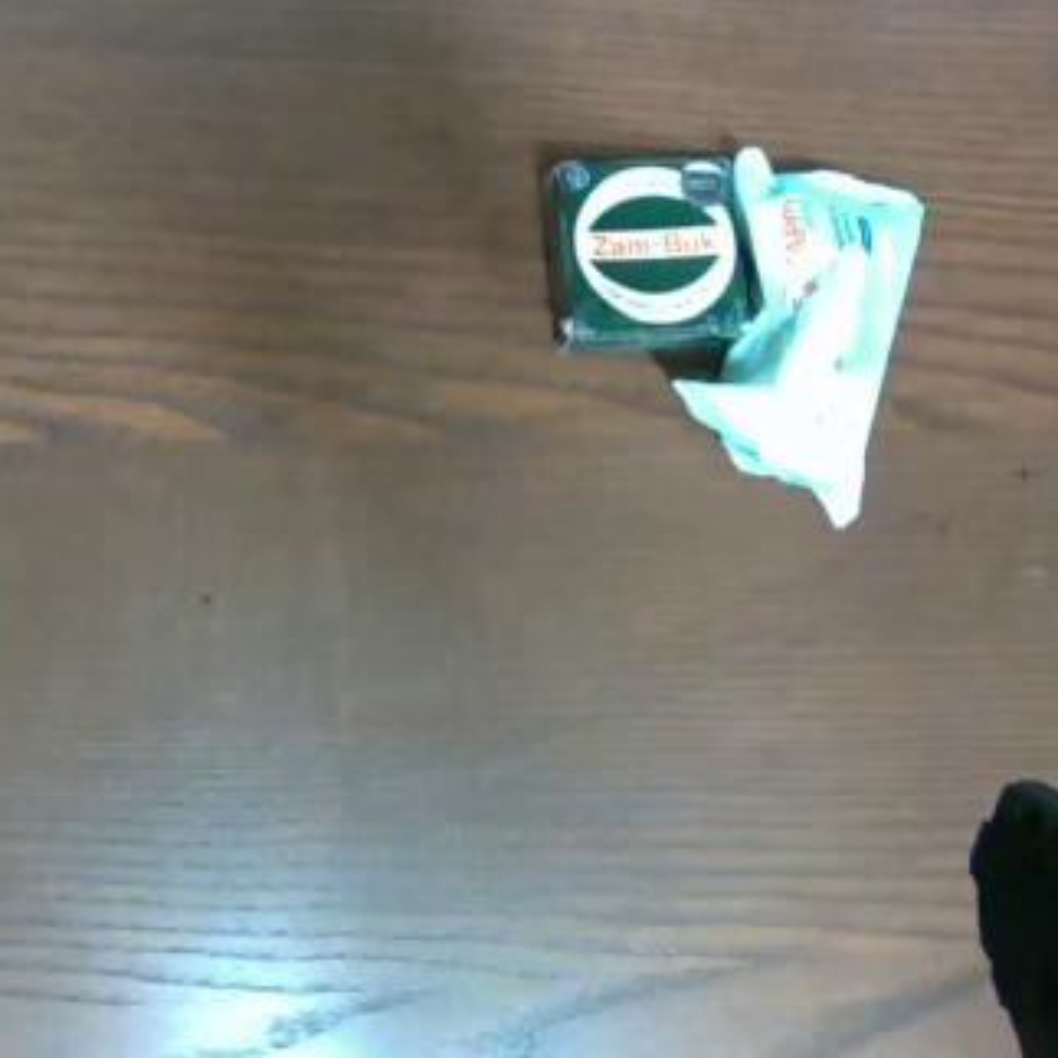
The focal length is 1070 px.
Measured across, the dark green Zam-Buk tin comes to 7 centimetres.
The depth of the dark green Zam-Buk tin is 36 centimetres.
